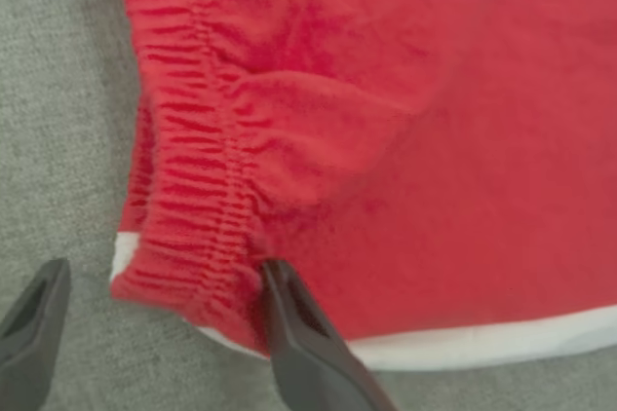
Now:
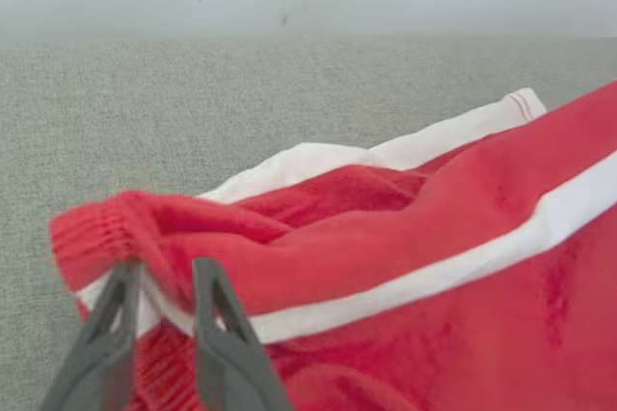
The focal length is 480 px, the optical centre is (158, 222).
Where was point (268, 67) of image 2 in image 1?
out of view
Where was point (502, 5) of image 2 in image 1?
out of view
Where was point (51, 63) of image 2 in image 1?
out of view
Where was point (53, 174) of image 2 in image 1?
out of view
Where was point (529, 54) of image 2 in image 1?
out of view
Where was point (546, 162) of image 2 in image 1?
out of view
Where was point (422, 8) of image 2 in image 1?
out of view
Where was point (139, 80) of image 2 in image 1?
out of view
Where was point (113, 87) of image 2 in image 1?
out of view
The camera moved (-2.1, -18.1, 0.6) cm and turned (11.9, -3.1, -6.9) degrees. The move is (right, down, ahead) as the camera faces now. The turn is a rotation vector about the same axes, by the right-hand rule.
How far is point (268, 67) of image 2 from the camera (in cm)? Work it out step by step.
Match in image 1: out of view, so can't triangulate
Estimated depth ~ 27.4 cm
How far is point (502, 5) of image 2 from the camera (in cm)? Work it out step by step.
Match in image 1: out of view, so can't triangulate
Estimated depth ~ 48.2 cm
